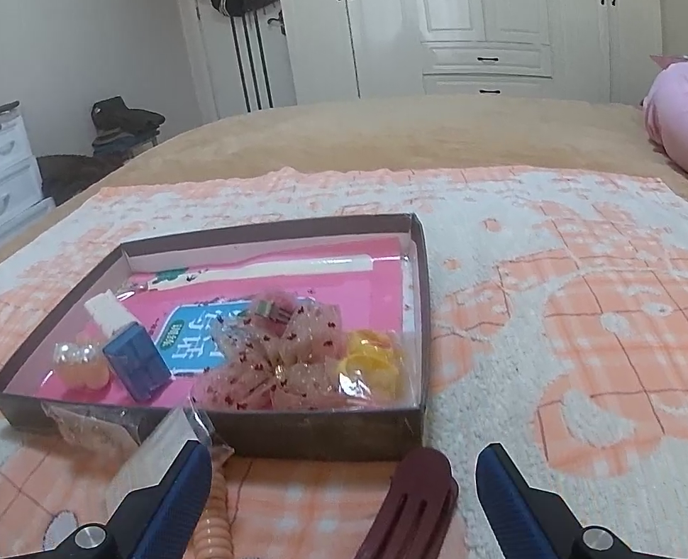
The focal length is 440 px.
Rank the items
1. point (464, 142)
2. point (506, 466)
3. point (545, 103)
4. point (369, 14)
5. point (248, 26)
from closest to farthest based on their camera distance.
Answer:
point (506, 466) < point (464, 142) < point (545, 103) < point (369, 14) < point (248, 26)

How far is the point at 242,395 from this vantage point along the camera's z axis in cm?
21.7

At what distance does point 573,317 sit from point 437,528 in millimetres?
189

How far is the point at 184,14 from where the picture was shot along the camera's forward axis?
287.5 cm

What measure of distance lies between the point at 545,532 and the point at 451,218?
1.292 feet

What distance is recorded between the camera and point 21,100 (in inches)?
62.65

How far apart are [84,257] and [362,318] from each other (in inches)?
16.35

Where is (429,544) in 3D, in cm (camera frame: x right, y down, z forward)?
(3.6, 10.7, 15.2)

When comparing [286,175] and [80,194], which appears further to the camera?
[80,194]

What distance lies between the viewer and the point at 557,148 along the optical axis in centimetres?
73.7

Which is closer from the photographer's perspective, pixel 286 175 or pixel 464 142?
pixel 286 175

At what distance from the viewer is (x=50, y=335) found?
308 mm

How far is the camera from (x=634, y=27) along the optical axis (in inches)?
75.43

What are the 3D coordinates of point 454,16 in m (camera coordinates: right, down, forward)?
(0.643, -1.592, 2.205)

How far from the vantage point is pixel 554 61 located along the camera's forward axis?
219.1cm

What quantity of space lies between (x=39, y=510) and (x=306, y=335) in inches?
7.69

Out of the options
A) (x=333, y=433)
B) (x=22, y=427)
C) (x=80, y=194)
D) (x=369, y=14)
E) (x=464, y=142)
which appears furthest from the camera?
(x=369, y=14)

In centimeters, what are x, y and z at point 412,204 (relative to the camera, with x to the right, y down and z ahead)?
(7.5, -8.4, 47.7)

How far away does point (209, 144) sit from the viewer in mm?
1131

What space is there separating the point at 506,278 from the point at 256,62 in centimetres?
327.2

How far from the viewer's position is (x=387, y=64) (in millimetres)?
2438

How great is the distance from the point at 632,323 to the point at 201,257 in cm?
38.3
